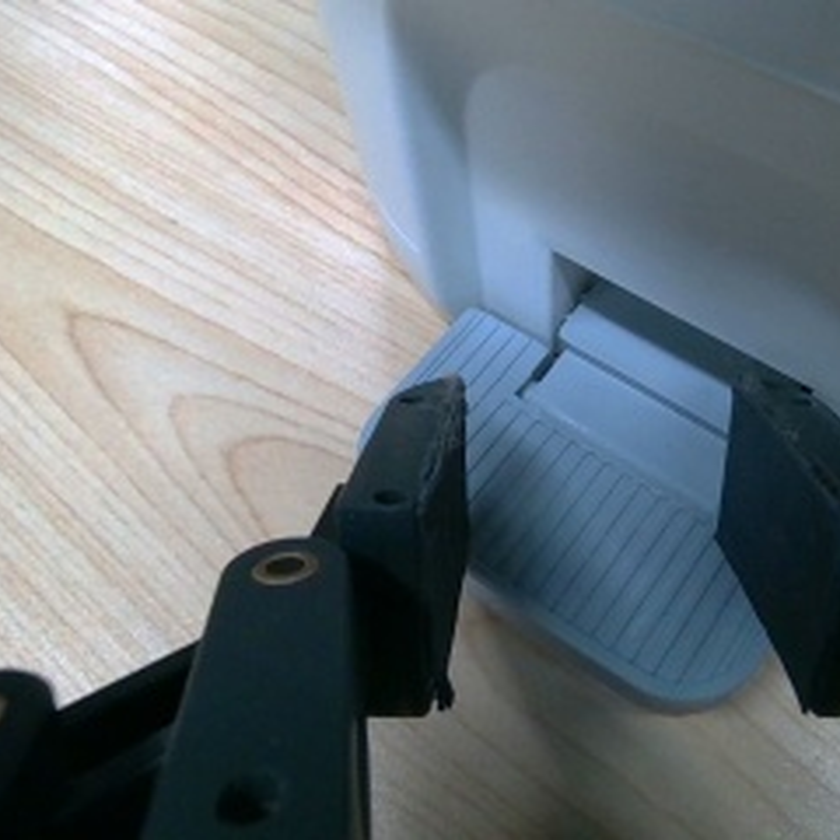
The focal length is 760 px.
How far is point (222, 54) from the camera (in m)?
0.18
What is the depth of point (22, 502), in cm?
12.4
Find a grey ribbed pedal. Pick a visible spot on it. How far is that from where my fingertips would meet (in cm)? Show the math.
Where the fingertips would meet: pixel (594, 463), depth: about 11.2 cm
Grey ribbed pedal: pixel (600, 558), depth: about 9.7 cm
Forward = object depth - fingertip depth = 9.7 - 11.2 = -1.5 cm
Right of the fingertips: about 0.0 cm
Down from the fingertips: about 1.1 cm
Total distance = sqrt(forward^2 + right^2 + down^2) = sqrt((-1.5)^2 + 0.0^2 + 1.1^2) = 1.9 cm
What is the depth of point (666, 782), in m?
0.10
